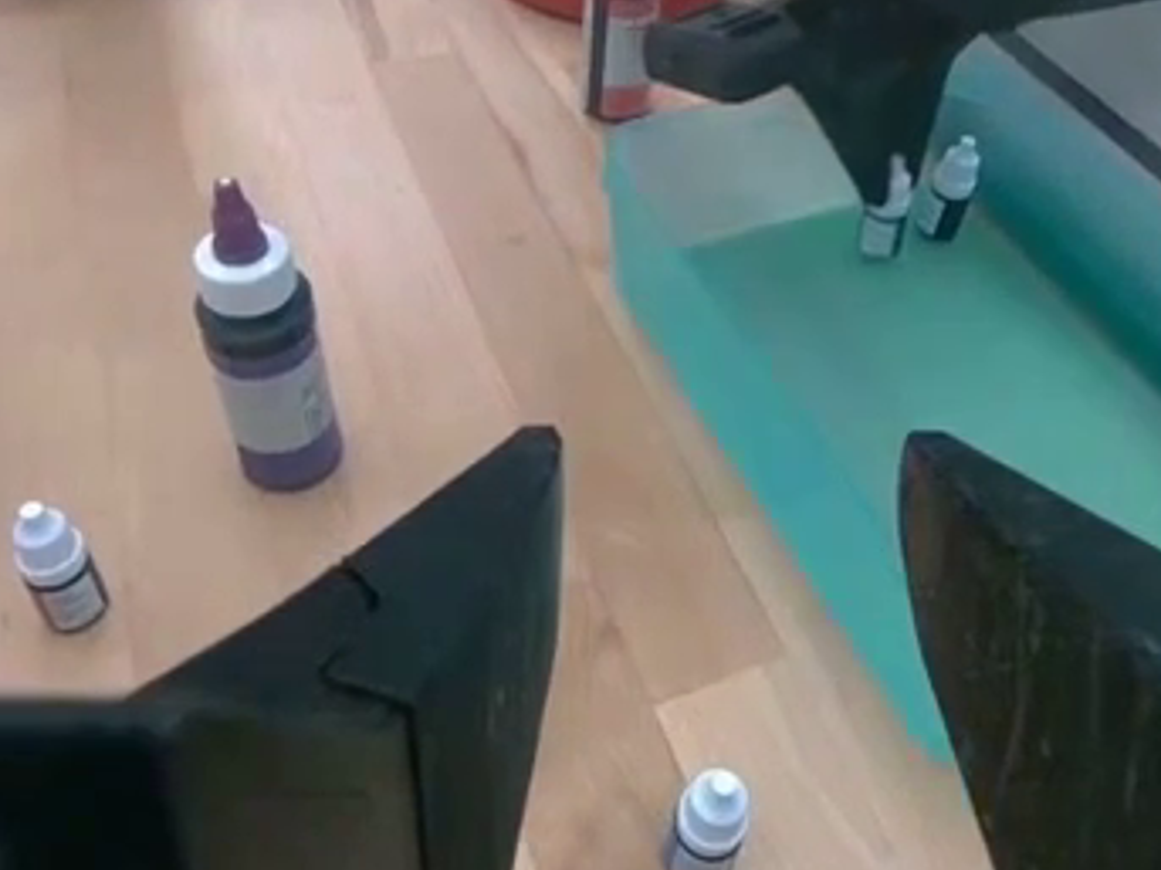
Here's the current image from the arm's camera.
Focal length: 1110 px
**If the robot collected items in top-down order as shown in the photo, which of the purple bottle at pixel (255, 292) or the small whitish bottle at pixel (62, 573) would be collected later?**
The small whitish bottle.

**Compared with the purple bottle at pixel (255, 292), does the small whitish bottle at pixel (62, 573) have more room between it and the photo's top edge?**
Yes.

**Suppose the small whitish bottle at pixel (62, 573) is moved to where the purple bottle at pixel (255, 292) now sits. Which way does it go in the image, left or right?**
Right.

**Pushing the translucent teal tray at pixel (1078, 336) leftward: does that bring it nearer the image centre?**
Yes.

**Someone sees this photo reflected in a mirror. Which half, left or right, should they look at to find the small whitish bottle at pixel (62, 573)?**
Right.

